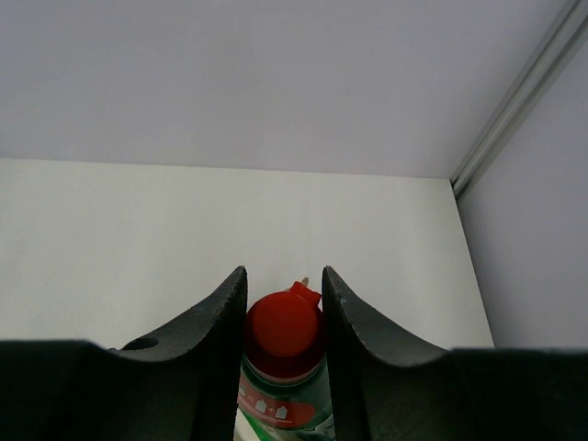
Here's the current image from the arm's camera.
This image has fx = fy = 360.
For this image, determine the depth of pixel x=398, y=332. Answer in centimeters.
approx. 8.5 centimeters
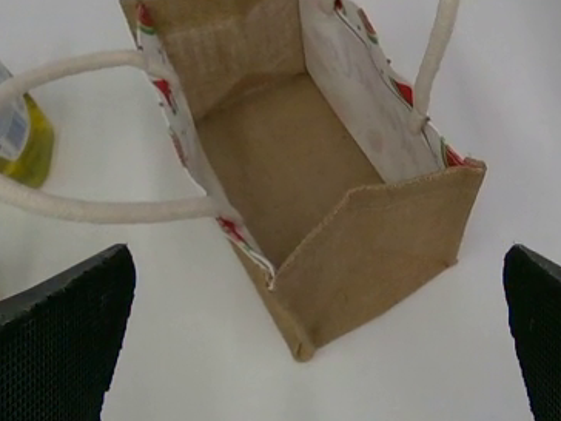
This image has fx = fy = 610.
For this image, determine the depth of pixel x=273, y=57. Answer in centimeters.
approx. 46.8 centimeters
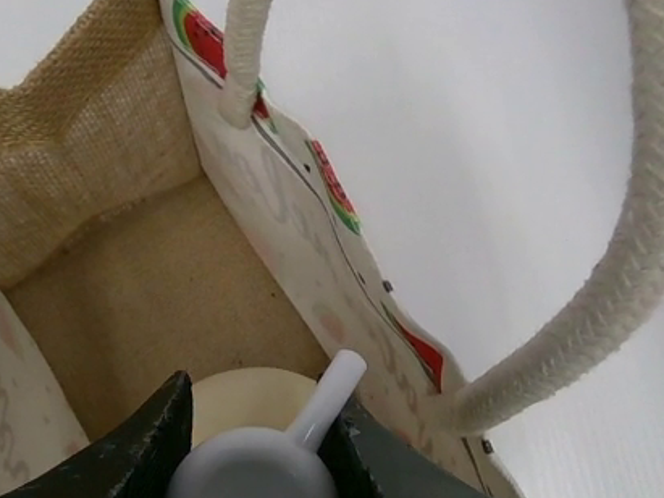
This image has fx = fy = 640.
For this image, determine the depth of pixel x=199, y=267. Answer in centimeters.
approx. 31.8 centimeters
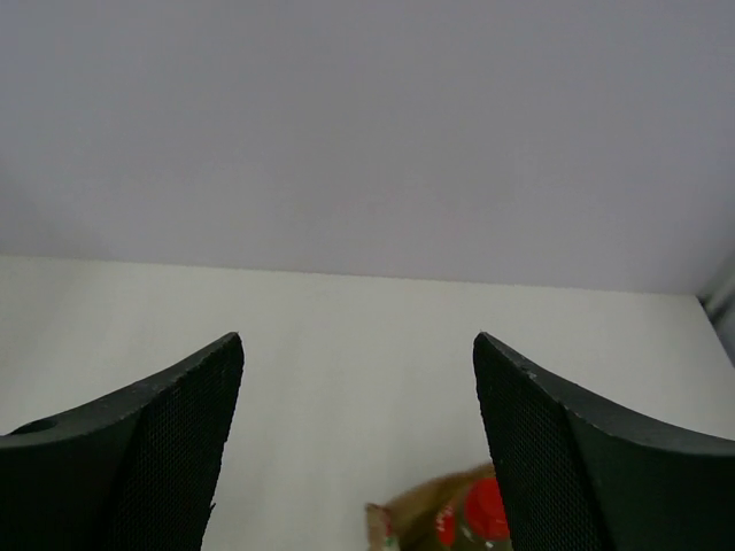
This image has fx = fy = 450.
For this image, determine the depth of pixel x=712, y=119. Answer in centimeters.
approx. 42.1 centimeters
